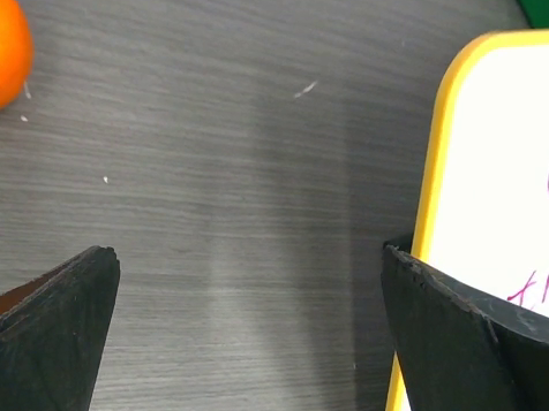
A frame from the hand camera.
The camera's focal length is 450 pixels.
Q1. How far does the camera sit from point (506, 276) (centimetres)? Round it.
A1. The camera is 24 centimetres from point (506, 276).

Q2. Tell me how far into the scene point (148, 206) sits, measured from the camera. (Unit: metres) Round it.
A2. Estimated at 0.27 metres.

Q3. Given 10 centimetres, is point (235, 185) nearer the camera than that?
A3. no

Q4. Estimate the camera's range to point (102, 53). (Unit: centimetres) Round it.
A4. Maybe 27 centimetres.

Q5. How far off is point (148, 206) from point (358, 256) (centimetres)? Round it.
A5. Around 15 centimetres.

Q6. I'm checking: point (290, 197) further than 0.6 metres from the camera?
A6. no

